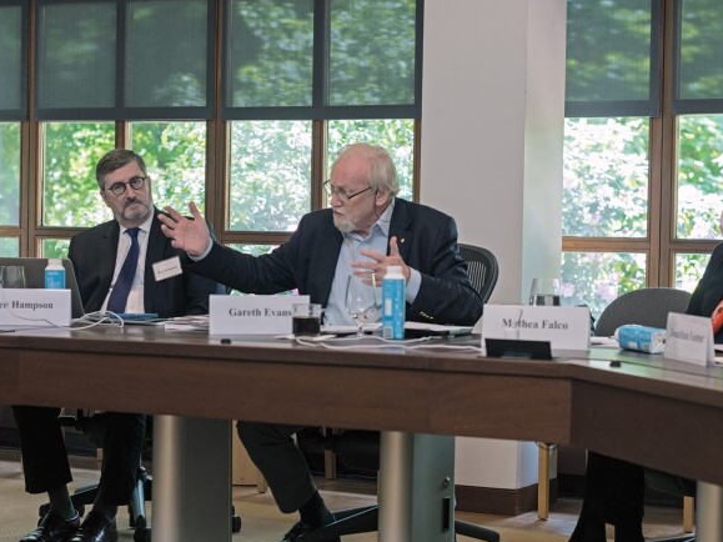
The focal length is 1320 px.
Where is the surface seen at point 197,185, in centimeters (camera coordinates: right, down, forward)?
(-79, -41, 634)

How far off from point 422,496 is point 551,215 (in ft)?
7.38

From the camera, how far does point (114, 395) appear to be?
3.10m

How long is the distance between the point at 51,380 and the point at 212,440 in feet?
1.62

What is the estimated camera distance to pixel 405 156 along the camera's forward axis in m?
6.00

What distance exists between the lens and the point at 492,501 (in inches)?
194

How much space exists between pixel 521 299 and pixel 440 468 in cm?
176

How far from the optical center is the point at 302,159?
617 centimetres

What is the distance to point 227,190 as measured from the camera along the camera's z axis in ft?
20.6

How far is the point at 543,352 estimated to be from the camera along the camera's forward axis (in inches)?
108

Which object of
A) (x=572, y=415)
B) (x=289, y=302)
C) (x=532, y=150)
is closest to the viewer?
(x=572, y=415)

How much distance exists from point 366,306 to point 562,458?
212 centimetres

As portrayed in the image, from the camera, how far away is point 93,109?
644cm

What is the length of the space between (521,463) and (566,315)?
2.04 meters

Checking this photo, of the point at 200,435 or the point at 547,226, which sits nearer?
the point at 200,435

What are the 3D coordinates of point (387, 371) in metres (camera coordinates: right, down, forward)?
(0.06, 0.22, 2.83)

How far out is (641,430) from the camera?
7.92 ft

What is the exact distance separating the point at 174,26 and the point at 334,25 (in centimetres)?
82

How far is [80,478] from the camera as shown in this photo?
5.43 metres

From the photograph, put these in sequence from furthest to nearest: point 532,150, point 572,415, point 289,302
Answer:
point 532,150 → point 289,302 → point 572,415

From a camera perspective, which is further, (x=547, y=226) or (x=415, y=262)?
(x=547, y=226)

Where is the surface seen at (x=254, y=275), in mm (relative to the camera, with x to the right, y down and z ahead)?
(-328, 13, 4015)

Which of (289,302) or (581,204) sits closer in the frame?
(289,302)
